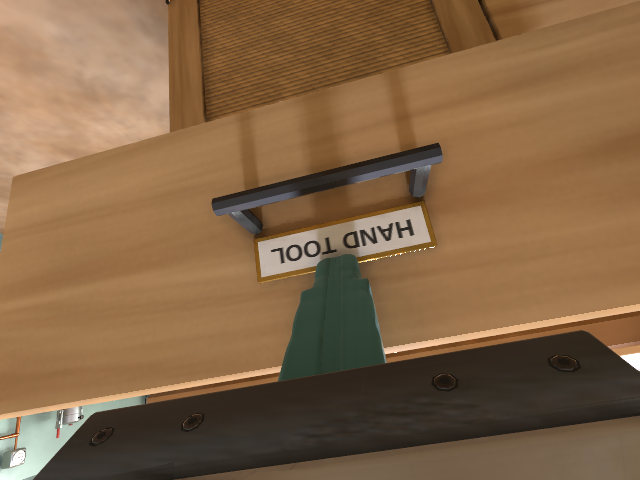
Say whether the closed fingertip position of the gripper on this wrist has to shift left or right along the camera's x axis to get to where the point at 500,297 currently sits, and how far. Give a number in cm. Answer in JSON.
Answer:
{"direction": "right", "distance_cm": 8.0}

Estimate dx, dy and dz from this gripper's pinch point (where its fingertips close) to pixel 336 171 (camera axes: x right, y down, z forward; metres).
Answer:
(-0.003, -0.053, -0.018)

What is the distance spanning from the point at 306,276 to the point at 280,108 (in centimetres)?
12.1

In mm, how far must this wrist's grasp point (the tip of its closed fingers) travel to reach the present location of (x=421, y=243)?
48

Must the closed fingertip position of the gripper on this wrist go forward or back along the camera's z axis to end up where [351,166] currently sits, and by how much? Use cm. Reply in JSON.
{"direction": "back", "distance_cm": 1.9}

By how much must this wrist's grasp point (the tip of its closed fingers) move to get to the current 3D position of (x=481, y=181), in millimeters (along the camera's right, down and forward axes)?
(80, -53, 8)

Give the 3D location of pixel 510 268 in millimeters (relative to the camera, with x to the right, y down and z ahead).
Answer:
(98, 15, 175)

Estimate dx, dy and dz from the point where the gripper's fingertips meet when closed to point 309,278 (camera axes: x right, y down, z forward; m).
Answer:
(-0.017, 0.002, 0.010)

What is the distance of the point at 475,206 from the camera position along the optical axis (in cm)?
18.9

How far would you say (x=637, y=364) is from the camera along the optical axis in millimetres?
2871

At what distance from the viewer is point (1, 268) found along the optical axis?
0.789 feet

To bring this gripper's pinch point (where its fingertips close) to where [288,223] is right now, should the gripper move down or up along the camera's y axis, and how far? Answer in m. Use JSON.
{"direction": "up", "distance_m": 0.030}

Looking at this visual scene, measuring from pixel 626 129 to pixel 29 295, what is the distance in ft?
1.242

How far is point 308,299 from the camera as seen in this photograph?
0.450 ft

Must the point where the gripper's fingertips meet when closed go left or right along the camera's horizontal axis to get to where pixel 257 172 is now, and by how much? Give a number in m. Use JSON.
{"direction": "left", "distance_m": 0.052}

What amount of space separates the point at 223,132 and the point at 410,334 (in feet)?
0.593

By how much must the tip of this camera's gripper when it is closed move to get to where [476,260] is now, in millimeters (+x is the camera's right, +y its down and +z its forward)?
(72, -9, -5)

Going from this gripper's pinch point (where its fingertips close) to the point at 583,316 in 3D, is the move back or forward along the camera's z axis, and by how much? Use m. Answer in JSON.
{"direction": "back", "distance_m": 0.021}

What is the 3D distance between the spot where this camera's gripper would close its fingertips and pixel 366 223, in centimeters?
3.5

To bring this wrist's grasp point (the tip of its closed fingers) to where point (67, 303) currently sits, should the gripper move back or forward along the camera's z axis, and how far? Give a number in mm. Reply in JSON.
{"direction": "forward", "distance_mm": 37}
